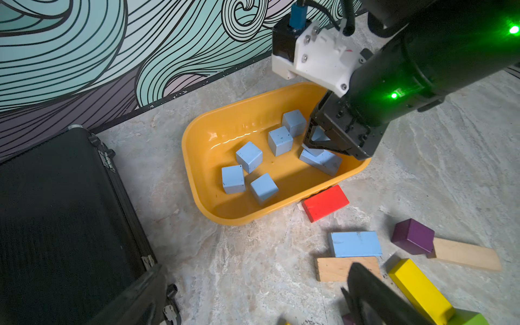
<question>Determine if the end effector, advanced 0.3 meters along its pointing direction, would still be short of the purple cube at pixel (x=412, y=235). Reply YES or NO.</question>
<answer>NO</answer>
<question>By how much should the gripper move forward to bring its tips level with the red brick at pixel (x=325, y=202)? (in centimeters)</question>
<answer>15.0 centimeters from the fingertips.</answer>
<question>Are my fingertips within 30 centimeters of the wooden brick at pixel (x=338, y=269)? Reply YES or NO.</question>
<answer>YES</answer>
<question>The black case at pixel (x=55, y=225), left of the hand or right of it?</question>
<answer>Looks like left.</answer>
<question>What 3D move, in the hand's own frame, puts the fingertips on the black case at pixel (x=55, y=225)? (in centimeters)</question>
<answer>In the end effector's own frame, reaching the black case at pixel (x=55, y=225) takes a move of 22.6 centimeters to the left, 6.1 centimeters down and 9.2 centimeters forward.</answer>
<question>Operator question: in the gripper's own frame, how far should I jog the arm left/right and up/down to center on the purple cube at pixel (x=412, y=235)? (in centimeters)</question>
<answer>Move 19.4 centimeters to the right and 8.7 centimeters down.</answer>
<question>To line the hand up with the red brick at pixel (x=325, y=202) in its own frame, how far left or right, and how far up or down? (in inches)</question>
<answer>The alignment correction needed for the red brick at pixel (x=325, y=202) in the tool frame is 3.9 inches to the right and 3.0 inches down.</answer>
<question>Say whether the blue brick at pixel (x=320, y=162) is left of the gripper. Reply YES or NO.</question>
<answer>NO</answer>
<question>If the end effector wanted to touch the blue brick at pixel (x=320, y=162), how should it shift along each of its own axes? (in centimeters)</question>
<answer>The hand-frame displacement from the fingertips to the blue brick at pixel (x=320, y=162) is 10.1 centimeters to the right, 3.9 centimeters down and 19.7 centimeters forward.</answer>
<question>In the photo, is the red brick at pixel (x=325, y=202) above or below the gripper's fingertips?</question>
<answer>The red brick at pixel (x=325, y=202) appears above the gripper's fingertips in the photo.</answer>
